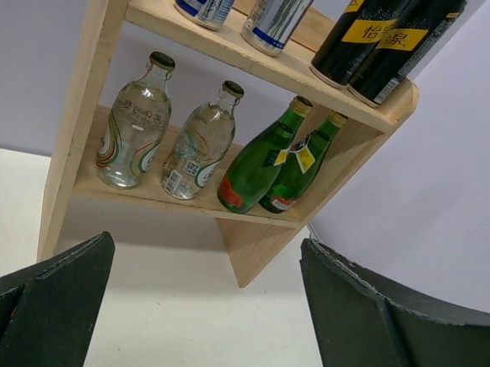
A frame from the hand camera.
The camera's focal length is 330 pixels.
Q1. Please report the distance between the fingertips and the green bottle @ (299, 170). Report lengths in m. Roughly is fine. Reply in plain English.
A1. The green bottle @ (299, 170) sits 0.38 m from the gripper's fingertips.

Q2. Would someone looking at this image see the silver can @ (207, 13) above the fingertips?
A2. Yes.

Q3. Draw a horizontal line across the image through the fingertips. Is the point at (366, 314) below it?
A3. Yes.

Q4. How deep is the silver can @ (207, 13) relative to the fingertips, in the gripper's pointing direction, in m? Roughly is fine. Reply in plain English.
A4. The silver can @ (207, 13) lies ahead of the gripper tips, along the gripper axis, by 0.25 m.

